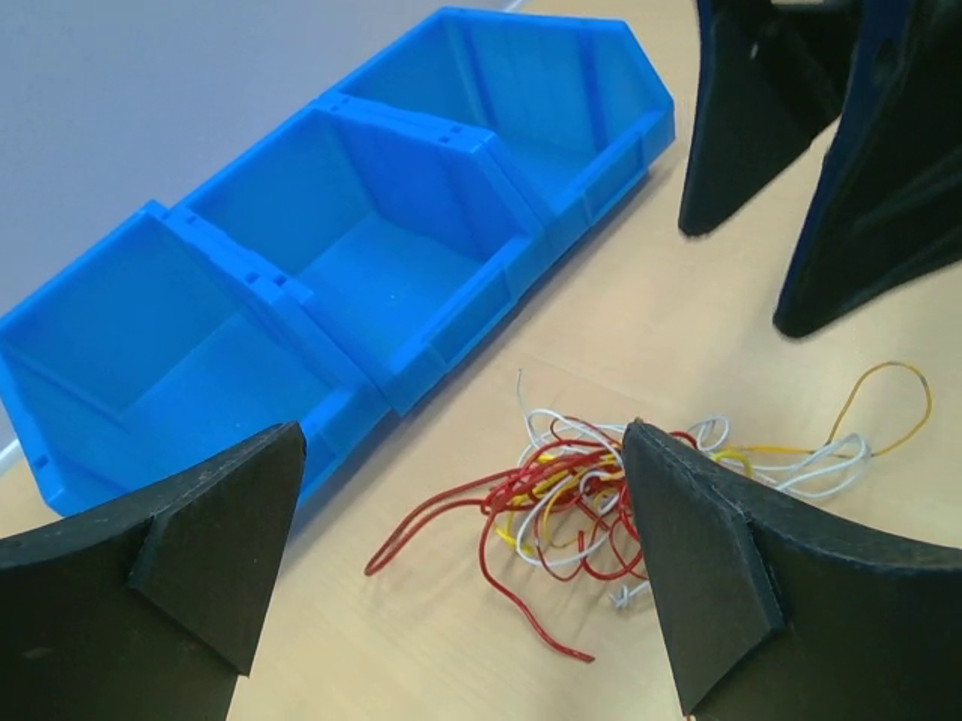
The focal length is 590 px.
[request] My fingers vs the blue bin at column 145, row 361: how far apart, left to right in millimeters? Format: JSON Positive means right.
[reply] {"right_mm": -264}
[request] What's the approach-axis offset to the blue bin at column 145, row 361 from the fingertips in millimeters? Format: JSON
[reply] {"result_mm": 216}
